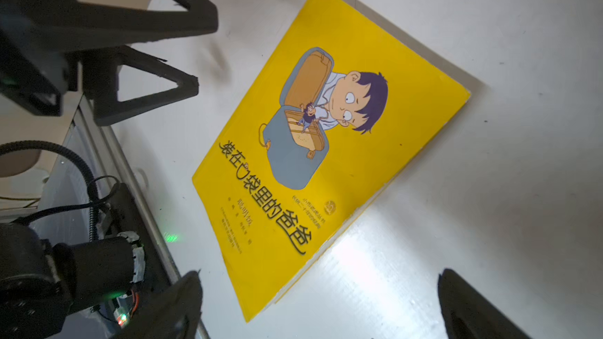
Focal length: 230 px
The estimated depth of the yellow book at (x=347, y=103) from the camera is 17 cm.
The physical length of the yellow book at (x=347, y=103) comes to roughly 22 cm.
